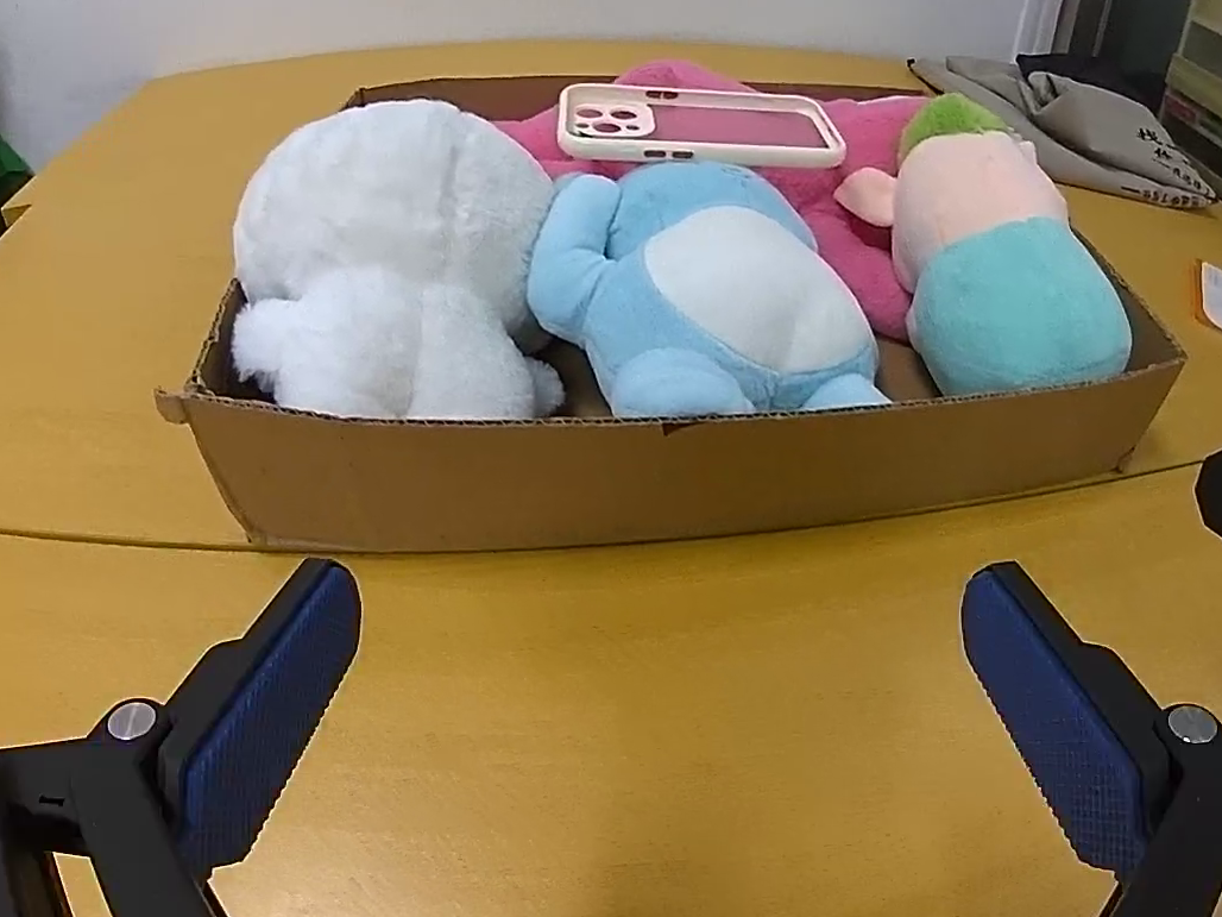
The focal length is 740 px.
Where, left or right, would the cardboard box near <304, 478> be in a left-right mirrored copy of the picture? Right
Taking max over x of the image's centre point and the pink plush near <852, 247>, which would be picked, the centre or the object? The object
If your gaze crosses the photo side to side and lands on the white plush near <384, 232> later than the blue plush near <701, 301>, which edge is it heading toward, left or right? Left
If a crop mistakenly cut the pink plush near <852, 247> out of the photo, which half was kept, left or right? Left
